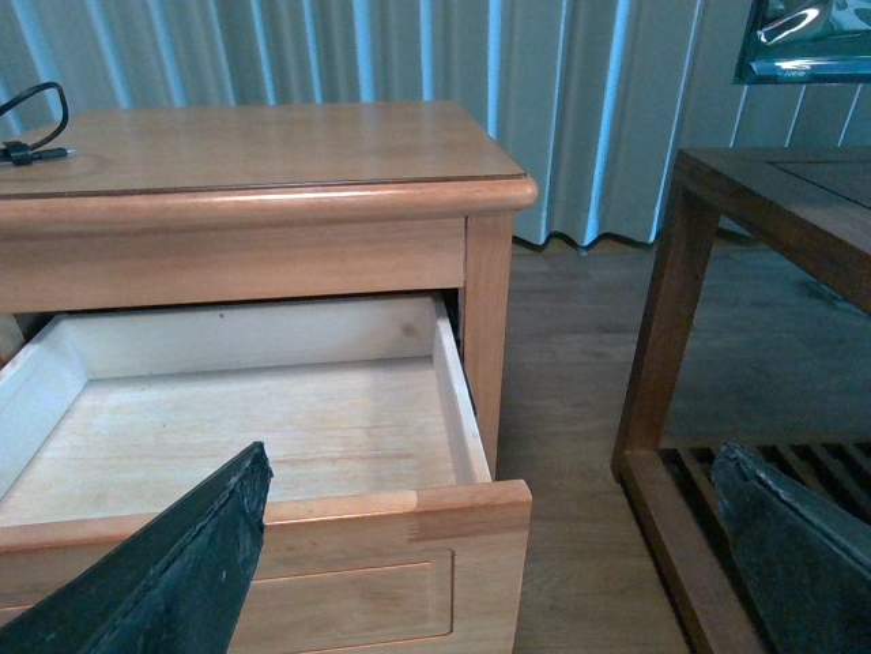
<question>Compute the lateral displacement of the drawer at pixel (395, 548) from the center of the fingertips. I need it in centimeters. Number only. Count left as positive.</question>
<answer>2.8</answer>
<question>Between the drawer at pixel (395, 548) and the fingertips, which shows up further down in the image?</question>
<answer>the drawer at pixel (395, 548)</answer>
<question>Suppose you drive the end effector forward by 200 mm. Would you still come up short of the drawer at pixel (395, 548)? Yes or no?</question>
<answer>no</answer>
